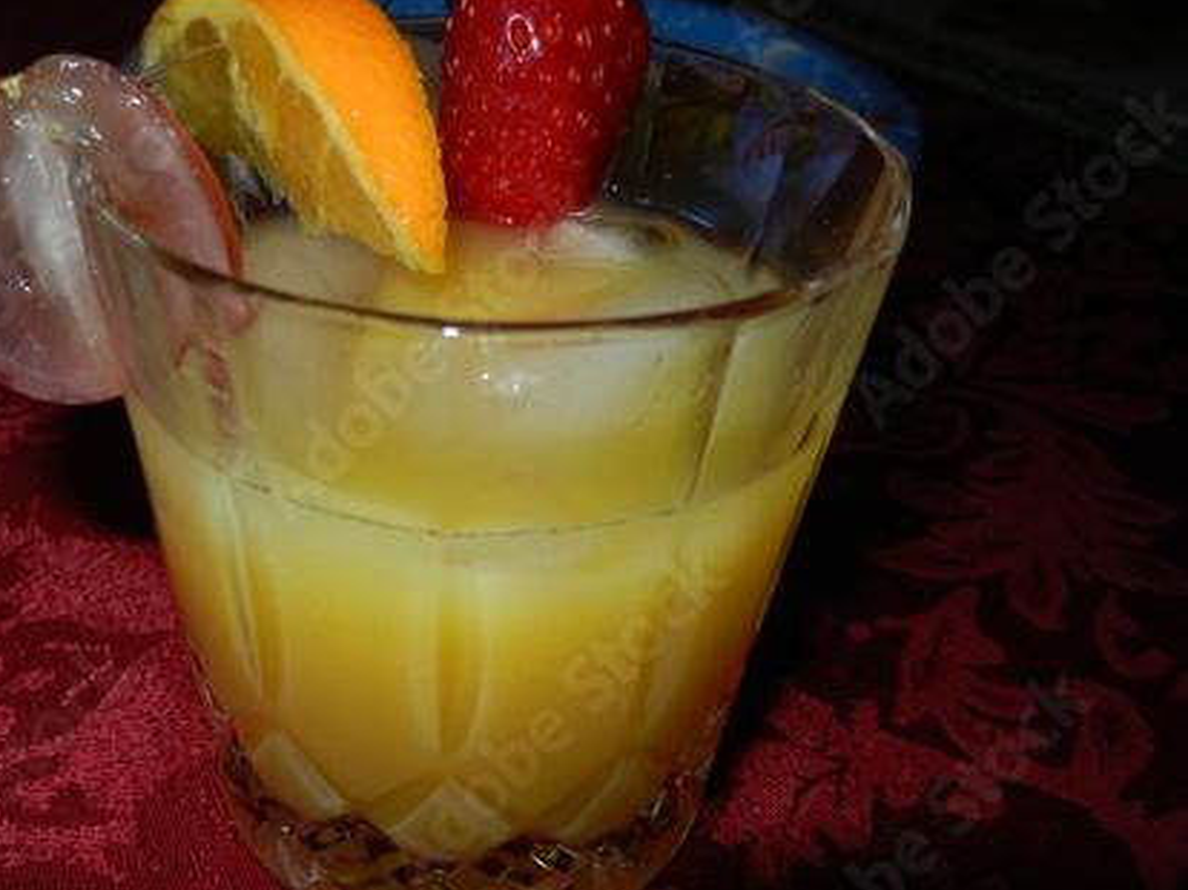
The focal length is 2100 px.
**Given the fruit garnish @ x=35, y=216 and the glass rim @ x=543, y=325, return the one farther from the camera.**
Farther: the fruit garnish

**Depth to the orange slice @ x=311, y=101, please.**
Close to 8.7 in.

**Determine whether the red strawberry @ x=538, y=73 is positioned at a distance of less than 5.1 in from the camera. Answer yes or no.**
No

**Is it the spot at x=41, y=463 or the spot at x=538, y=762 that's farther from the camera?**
Probably the spot at x=41, y=463.

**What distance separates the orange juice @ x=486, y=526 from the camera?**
Around 8.1 in.

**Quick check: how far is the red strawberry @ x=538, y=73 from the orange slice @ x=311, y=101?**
approx 1.0 in

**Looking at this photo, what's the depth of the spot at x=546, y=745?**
It's about 8.8 in away.

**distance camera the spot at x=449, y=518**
8.1 in or so.

